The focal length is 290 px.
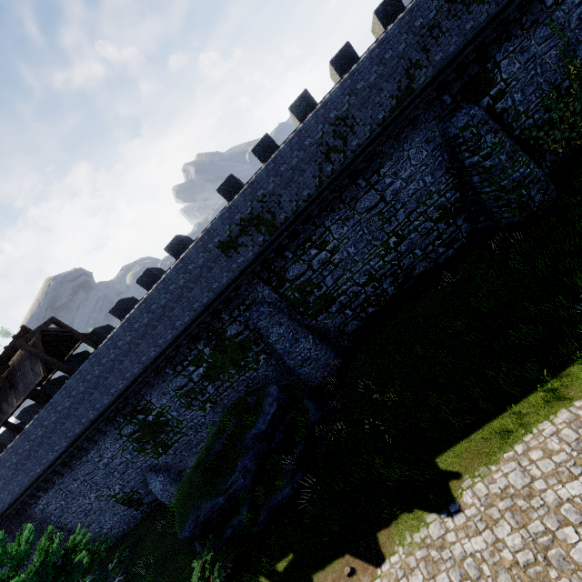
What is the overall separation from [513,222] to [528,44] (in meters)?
7.46

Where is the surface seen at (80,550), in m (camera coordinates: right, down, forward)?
(-10.16, 12.53, 14.05)

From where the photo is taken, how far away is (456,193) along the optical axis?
1475 centimetres

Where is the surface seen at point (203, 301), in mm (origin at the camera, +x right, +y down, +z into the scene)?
(-4589, 547, 15219)

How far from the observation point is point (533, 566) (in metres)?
6.74

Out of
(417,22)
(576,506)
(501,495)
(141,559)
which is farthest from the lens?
(141,559)

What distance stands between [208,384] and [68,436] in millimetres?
9152

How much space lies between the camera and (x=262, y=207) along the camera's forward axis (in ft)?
44.7

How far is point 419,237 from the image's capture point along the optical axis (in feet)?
50.9

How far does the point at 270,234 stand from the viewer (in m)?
14.2

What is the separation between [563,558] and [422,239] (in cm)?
1262

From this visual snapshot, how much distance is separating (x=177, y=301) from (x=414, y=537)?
13.4 m

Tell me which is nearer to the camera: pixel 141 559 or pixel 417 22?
pixel 417 22

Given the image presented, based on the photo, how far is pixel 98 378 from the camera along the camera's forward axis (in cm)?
1647

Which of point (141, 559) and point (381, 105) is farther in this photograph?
point (141, 559)

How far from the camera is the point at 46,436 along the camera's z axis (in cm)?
1772

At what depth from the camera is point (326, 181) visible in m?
13.4

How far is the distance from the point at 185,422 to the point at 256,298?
1006 cm

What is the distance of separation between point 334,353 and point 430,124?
12400 millimetres

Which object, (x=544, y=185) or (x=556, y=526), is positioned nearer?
(x=556, y=526)

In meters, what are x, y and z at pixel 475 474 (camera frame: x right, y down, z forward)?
(5.55, 5.52, 8.77)

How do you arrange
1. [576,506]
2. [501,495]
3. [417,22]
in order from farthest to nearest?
1. [417,22]
2. [501,495]
3. [576,506]

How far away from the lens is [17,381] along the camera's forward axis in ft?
56.2
